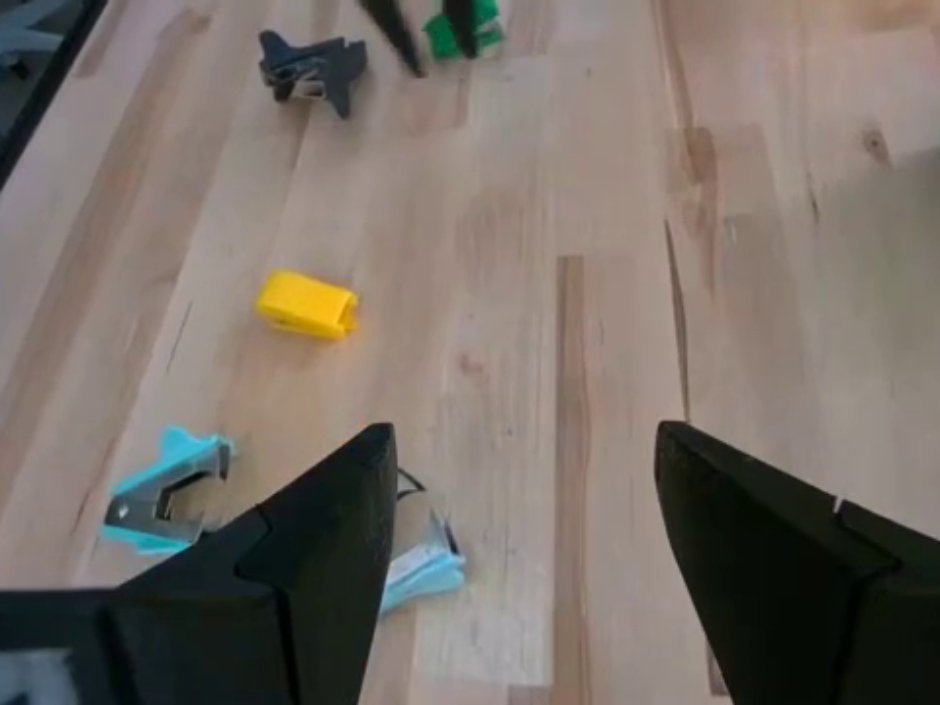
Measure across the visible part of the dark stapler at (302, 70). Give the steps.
Actual size ≈ 4.7 cm
Opposite edges: (260, 63), (352, 80)
Size in pixels = √((352 - 260)² + (80 - 63)²) = 94 px
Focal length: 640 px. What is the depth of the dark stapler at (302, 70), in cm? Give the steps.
Depth = focal length · actual size / size in pixels = 640 · 4.7 / 94 = 32.0 cm
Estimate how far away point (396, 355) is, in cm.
25.2
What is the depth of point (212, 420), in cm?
25.5
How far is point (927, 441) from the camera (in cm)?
19.5
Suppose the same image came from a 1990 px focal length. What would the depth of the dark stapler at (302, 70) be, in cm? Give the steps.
Depth = focal length · actual size / size in pixels = 1990 · 4.7 / 94 = 99.5 cm
